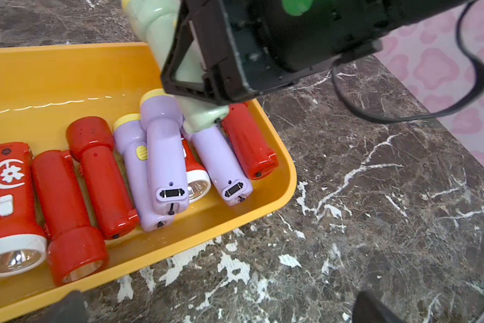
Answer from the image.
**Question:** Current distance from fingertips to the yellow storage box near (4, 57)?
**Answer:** 0.325 meters.

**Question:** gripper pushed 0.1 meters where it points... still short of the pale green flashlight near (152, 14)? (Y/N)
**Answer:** Y.

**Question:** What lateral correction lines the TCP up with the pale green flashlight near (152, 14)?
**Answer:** Left by 0.048 meters.

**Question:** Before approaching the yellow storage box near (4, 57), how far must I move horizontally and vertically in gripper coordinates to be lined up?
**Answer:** Left by 0.223 meters, up by 0.038 meters.

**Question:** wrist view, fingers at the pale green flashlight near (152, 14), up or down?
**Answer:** Up.

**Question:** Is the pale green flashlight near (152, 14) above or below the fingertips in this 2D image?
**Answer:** Above.

